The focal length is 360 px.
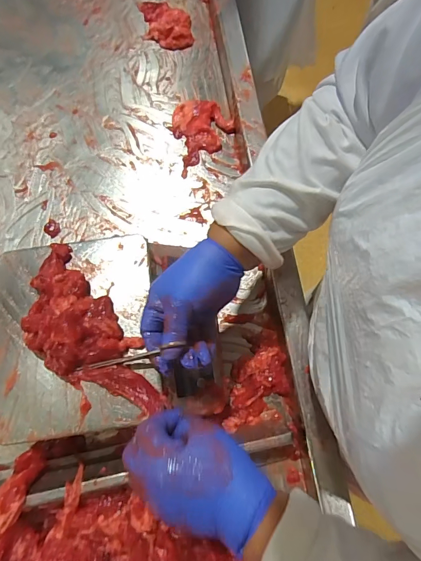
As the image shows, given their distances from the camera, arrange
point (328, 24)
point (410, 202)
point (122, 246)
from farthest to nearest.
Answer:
point (328, 24) > point (122, 246) > point (410, 202)

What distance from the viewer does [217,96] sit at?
2.161 ft

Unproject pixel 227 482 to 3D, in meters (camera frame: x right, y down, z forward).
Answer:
(0.014, 0.169, 0.297)

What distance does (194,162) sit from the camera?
617 millimetres

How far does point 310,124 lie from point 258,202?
0.087 meters

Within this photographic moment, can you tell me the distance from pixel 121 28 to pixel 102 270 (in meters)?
0.557

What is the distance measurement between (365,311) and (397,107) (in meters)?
0.170

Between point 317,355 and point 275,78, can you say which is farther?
point 275,78

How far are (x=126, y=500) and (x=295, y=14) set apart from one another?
130.5cm

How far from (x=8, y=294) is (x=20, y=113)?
1.345 feet

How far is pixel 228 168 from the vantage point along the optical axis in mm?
618

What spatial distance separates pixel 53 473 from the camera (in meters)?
0.465

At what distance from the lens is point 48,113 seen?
657 millimetres

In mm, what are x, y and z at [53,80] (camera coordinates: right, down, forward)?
(-298, -380, 676)

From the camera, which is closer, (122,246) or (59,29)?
(122,246)

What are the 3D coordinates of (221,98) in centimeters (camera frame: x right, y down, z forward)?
(2.0, -33.6, 65.7)

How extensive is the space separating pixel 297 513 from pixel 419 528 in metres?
0.111

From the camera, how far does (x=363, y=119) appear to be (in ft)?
1.062

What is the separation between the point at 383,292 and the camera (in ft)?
0.702

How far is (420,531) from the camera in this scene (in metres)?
0.199

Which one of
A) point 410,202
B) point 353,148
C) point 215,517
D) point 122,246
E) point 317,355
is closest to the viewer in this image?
point 410,202

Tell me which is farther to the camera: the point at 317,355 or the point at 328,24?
the point at 328,24

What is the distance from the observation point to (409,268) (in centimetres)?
19.5
